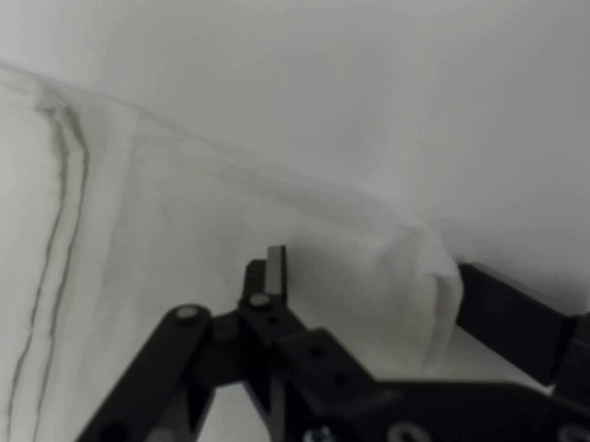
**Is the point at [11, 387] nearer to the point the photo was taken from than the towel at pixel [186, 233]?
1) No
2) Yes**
1

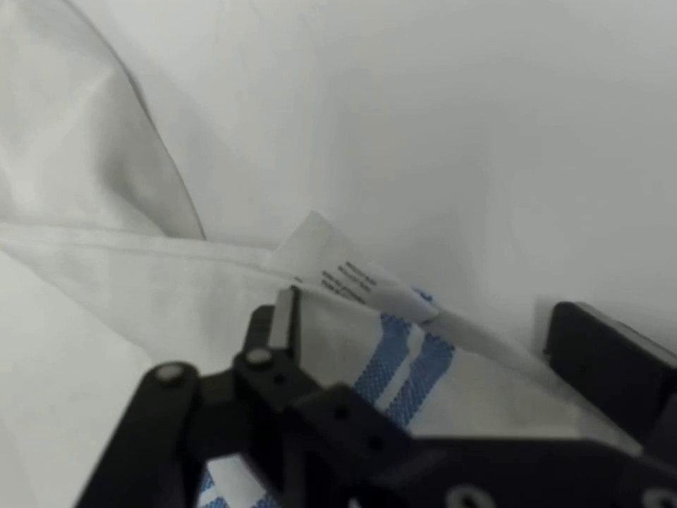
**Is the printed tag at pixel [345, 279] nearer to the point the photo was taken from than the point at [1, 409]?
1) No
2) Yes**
2

